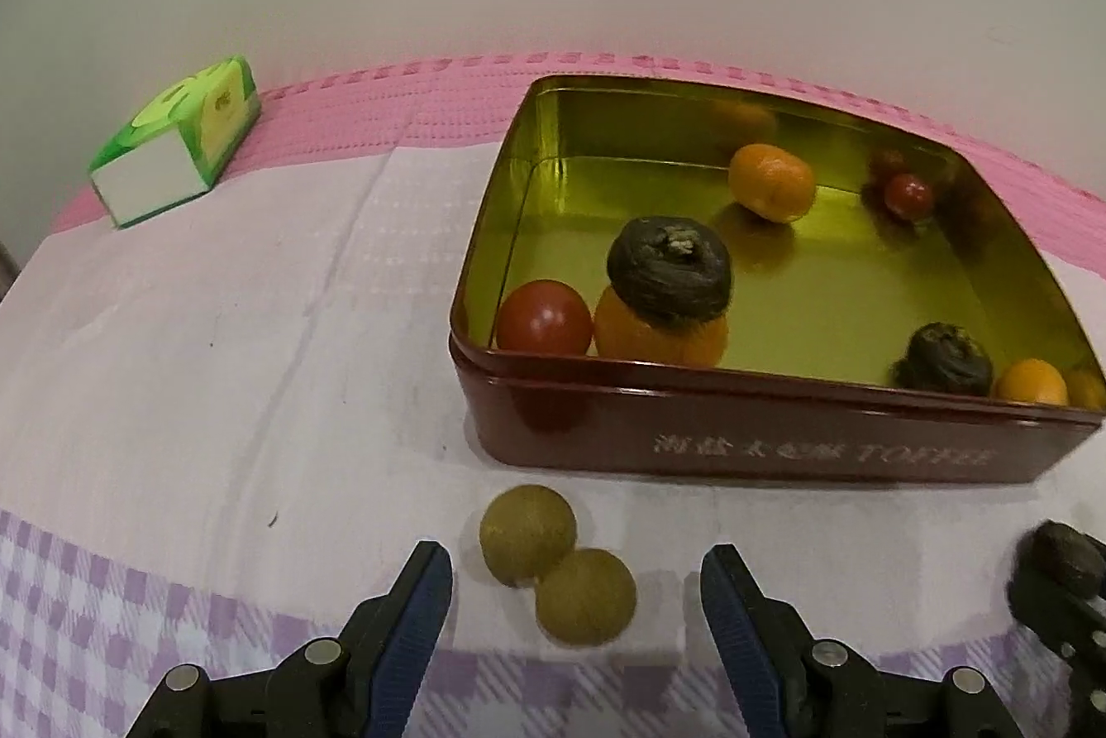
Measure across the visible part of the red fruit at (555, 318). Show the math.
Actual span ≈ 2.9 cm
Edges: (497, 314), (591, 321)
Span in the image = √((591 - 497)² + (321 - 314)²) = 94 px
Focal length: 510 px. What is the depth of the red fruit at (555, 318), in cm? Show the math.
Distance = focal length · actual span / span in the image = 510 · 2.9 / 94 = 15.7 cm
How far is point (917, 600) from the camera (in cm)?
12.7
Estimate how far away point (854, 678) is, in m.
0.066
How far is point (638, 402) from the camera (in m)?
0.119
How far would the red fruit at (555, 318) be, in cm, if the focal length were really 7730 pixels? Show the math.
Distance = focal length · actual span / span in the image = 7730 · 2.9 / 94 = 238.5 cm
